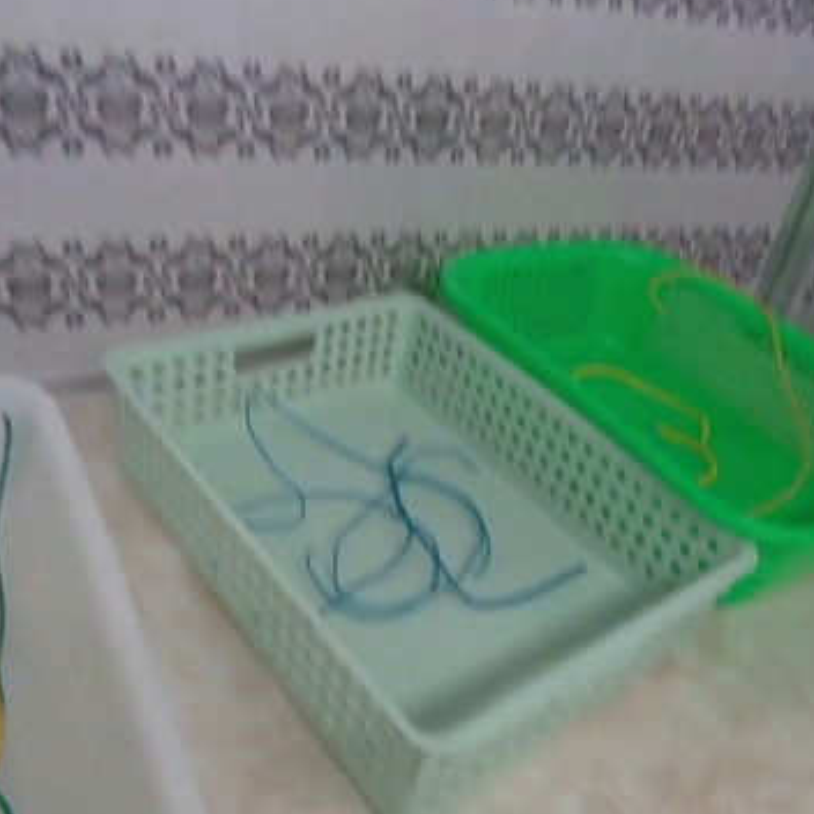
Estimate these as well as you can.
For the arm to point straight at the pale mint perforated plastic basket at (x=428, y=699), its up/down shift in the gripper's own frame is 12.0 inches down.
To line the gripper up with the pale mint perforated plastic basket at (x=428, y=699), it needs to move 0.4 inches left.
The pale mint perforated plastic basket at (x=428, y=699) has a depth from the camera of 19.2 inches.
